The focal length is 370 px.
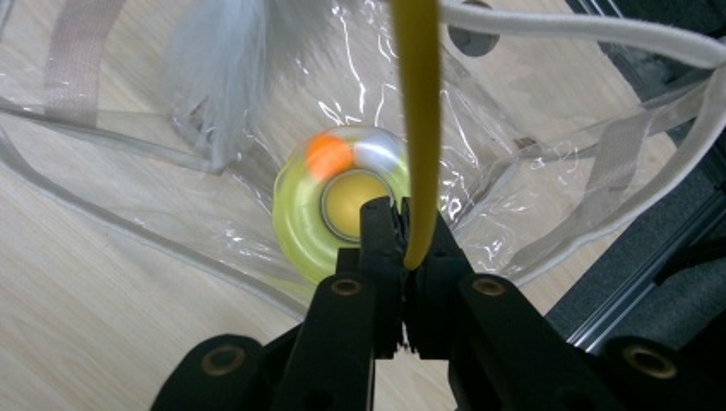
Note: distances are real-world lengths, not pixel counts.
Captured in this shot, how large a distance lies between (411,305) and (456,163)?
270mm

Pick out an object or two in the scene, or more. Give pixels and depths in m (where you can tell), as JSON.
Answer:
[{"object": "yellow-green round toy", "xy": [300, 213], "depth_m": 0.165}, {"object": "clear plastic bag", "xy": [103, 172]}, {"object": "grey-white feather", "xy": [213, 59], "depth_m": 0.306}, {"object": "thin yellow rod", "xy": [418, 129]}]

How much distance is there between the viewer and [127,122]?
301 mm

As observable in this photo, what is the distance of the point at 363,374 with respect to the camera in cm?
5.1

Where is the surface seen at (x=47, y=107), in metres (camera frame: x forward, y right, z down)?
(0.209, -0.178, -0.055)

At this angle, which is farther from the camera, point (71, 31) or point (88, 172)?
point (88, 172)

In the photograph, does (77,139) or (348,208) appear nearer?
(348,208)

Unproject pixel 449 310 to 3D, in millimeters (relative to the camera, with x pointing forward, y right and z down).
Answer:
(79, 19, 23)

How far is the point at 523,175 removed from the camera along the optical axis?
0.353 m

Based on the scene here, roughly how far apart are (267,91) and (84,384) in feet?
0.955

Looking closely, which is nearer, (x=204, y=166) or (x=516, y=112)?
(x=204, y=166)

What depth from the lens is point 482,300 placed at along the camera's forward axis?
0.068 m

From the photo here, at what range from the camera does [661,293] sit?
112.7cm

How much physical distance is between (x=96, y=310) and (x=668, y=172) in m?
0.390

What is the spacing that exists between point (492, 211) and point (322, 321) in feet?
1.039

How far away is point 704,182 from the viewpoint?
112.2cm

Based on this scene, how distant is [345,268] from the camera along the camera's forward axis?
9.0cm

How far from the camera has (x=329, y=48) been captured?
318mm
